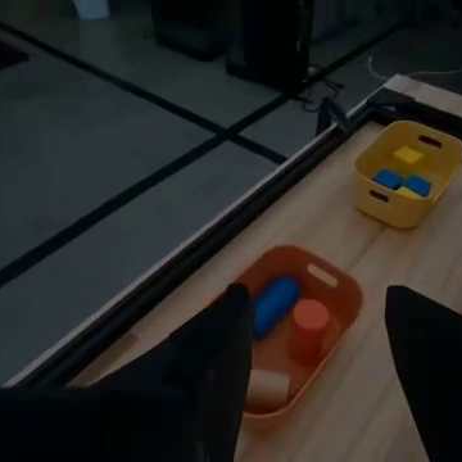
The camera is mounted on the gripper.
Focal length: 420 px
Query: After spinning the image a half circle, would the red cylinder located at (311, 330) lie left or right of centre?
Result: Left.
Query: Which vertical edge of the picture, left or right, is nearest to the red cylinder located at (311, 330)?
Result: Right.
